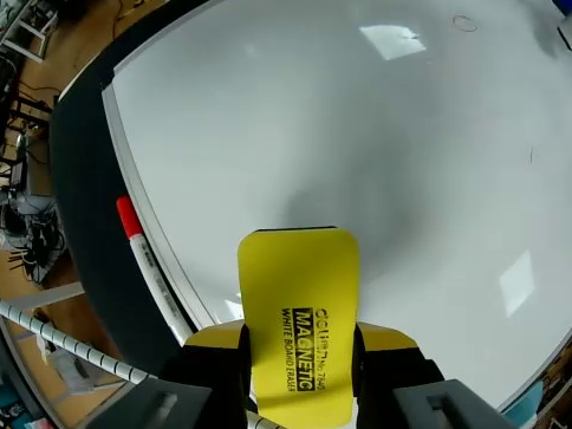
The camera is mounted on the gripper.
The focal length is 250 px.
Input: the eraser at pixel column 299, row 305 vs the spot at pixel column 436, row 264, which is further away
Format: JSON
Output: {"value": "spot at pixel column 436, row 264"}
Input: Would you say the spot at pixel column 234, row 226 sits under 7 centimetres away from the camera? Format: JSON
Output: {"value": false}
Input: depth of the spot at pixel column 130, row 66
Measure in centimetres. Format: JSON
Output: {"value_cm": 19.6}
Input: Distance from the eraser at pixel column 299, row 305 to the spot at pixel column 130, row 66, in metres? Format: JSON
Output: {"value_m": 0.283}
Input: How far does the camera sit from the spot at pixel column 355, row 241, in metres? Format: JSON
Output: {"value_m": 0.092}
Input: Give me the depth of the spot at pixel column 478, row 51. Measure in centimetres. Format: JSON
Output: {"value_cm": 15.8}
